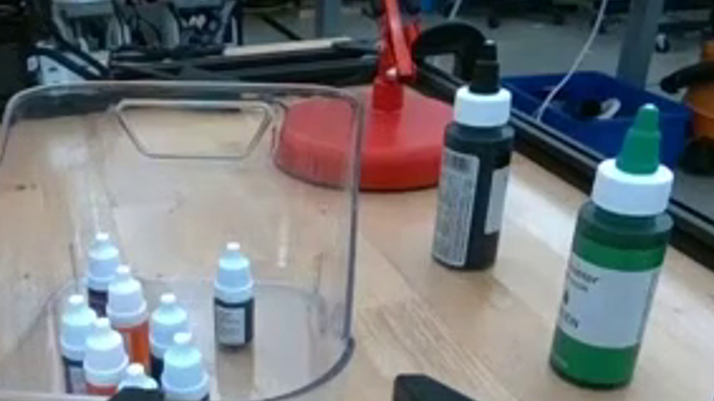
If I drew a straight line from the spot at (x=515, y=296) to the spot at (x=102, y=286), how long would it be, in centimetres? 21.2 cm
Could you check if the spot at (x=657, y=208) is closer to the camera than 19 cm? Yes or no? no
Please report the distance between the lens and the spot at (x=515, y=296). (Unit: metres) 0.441 m
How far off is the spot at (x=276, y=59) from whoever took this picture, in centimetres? 77.1 cm
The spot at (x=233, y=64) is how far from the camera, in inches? 30.0 in
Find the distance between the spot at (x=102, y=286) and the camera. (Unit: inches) 14.2 in
